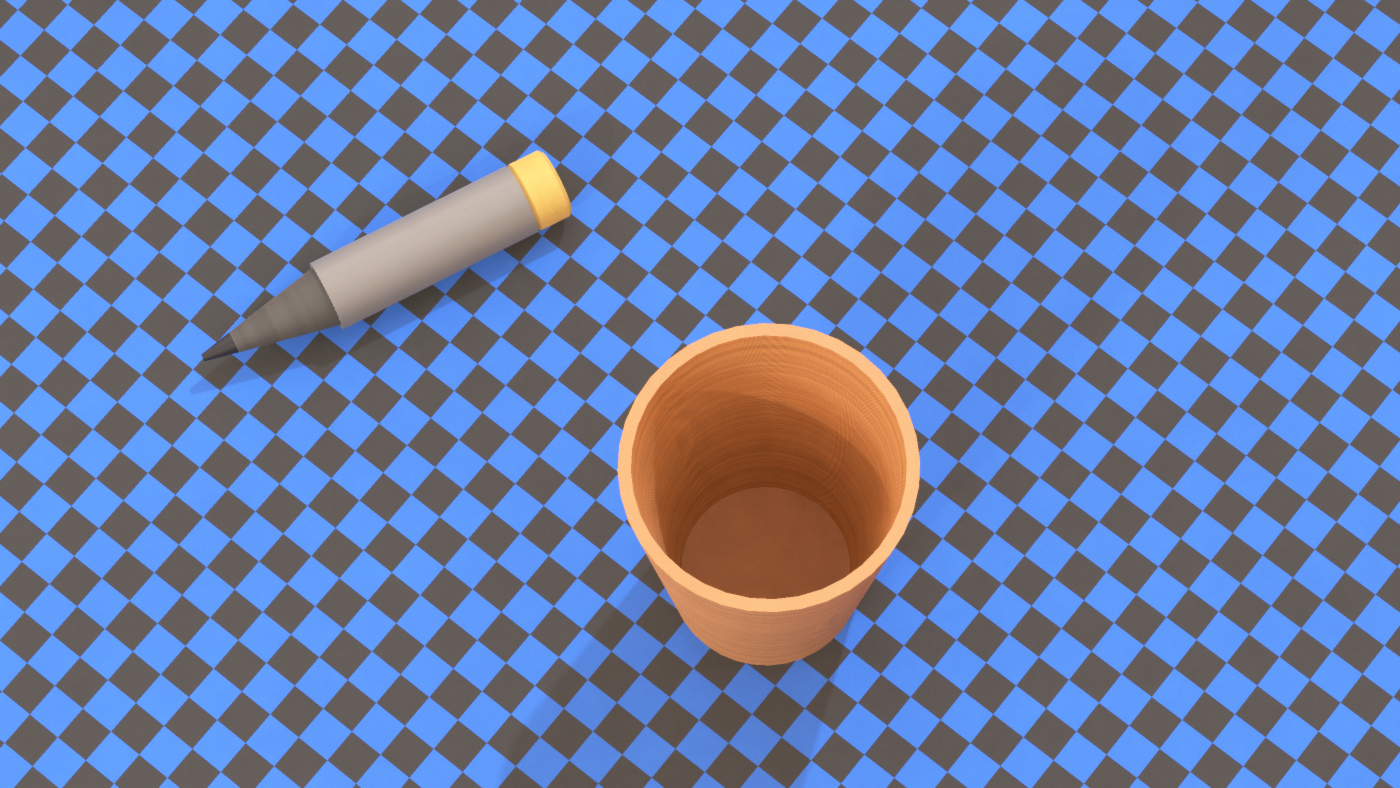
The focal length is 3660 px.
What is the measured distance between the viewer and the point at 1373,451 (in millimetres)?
922

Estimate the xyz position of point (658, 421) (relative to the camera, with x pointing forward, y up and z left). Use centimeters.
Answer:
(84.6, -0.6, 1.0)

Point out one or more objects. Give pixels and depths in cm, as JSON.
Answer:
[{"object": "cup", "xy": [768, 485], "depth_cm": 91.5}]

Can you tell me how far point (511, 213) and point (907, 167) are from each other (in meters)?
0.105

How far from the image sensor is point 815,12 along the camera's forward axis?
3.153 ft

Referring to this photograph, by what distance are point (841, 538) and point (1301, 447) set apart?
0.391ft

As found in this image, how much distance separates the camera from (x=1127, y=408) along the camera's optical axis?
926 millimetres

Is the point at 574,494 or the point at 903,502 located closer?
the point at 903,502

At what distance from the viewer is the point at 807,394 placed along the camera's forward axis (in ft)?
2.830

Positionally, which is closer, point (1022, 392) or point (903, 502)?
point (903, 502)

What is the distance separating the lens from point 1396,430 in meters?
0.923

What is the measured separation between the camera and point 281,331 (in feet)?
3.023

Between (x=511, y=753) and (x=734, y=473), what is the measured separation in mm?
88

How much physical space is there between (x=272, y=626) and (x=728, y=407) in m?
0.132

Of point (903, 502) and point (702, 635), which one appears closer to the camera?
point (903, 502)

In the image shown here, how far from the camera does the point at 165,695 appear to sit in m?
0.905

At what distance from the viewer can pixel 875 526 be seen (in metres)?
0.870

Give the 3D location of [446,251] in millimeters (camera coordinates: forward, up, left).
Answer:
(923, 36, 64)
